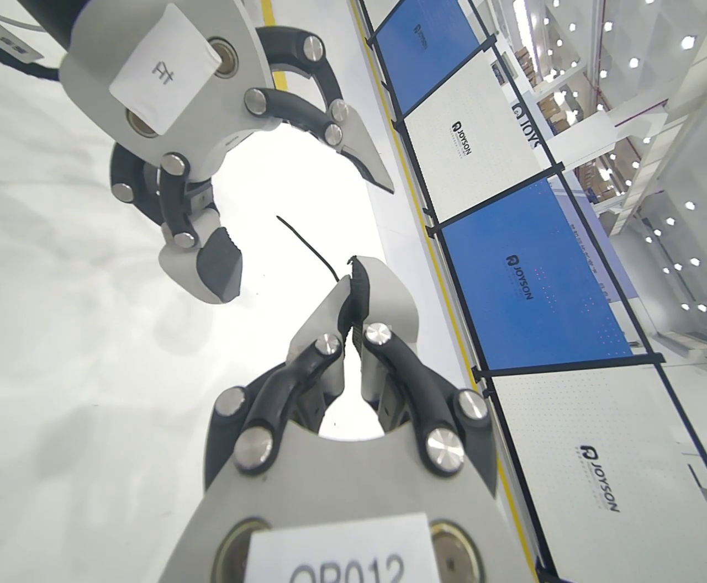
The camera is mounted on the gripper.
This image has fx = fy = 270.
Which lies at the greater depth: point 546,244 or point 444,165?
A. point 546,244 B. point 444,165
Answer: B.
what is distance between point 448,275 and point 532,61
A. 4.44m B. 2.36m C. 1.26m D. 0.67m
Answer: A.
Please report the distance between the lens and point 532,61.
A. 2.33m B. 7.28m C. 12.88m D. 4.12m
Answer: D.
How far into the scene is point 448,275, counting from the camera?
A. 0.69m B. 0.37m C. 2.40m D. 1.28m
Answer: C.
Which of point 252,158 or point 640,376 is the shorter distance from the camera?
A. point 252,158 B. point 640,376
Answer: A.
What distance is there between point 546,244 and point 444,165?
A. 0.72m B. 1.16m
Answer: B.
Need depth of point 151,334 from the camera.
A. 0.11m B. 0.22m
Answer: B.
